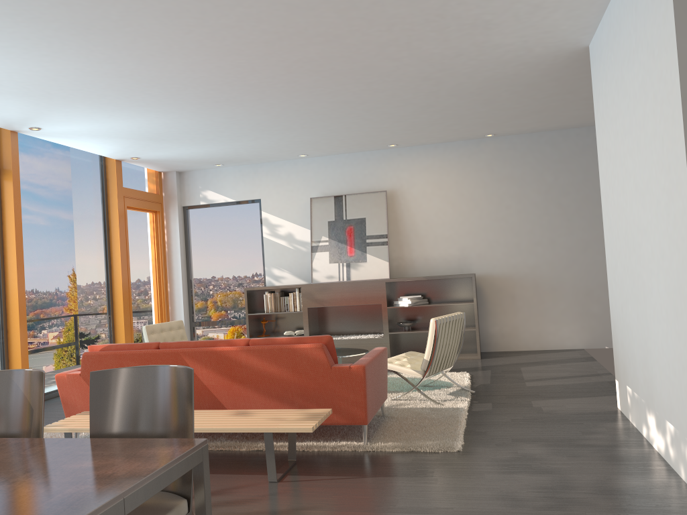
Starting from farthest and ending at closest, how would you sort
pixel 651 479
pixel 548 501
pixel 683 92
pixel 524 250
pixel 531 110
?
pixel 524 250 > pixel 531 110 > pixel 651 479 > pixel 548 501 > pixel 683 92

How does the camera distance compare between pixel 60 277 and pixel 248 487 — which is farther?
pixel 60 277

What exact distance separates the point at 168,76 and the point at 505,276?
18.2 feet

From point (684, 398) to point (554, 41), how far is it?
3139 mm

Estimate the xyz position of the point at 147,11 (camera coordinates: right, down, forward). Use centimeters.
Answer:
(-132, -162, 400)

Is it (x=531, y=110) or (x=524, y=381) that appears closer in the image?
(x=524, y=381)

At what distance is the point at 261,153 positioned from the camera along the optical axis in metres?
8.83

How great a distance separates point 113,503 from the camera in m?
1.71

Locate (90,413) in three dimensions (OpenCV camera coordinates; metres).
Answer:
(-1.05, 0.67, 2.46)

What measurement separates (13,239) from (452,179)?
585 centimetres

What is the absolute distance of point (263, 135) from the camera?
25.3ft

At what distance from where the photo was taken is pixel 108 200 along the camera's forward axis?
28.3 feet

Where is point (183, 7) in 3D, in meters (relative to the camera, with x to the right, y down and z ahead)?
(-1.07, -1.64, 3.98)

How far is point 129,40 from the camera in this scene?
14.6ft

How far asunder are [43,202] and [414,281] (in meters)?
5.11

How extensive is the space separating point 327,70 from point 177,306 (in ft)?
18.7

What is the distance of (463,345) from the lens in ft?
28.5

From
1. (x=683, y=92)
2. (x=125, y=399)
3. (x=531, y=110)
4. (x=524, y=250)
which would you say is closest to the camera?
(x=125, y=399)

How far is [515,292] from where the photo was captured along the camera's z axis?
28.4 ft

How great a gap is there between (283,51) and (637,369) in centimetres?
367

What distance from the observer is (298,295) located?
28.8 ft

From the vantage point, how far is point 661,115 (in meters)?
3.31

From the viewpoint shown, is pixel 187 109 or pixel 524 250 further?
pixel 524 250
